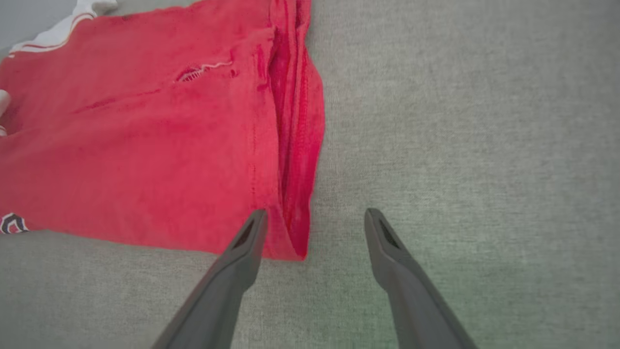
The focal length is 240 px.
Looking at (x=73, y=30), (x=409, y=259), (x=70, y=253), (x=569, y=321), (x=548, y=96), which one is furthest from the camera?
(x=73, y=30)

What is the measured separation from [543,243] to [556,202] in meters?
0.022

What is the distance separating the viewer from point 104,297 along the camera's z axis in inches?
6.25

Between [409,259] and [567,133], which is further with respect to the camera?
[567,133]

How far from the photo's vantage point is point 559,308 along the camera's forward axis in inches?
4.09

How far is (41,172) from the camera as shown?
18.7 centimetres

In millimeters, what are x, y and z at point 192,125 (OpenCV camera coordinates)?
(-79, -33, 163)

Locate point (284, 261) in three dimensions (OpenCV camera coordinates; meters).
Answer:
(-0.014, 0.050, 0.136)

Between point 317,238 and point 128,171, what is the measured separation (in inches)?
5.51

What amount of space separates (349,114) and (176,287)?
0.497ft

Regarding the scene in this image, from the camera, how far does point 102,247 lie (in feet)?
0.544

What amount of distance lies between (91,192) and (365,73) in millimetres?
209

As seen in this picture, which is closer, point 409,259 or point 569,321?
point 409,259

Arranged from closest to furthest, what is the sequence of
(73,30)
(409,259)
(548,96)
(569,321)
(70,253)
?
(409,259) < (569,321) < (548,96) < (70,253) < (73,30)

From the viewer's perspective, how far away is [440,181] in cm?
12.9

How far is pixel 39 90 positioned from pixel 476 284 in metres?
0.384

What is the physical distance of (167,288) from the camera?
149mm

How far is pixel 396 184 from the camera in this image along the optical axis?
0.133 meters

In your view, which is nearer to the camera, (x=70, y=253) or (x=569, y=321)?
(x=569, y=321)

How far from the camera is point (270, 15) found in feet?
0.553

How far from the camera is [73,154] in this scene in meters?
0.183

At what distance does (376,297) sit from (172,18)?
0.272 m

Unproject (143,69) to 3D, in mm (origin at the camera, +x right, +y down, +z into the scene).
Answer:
(-137, -86, 196)
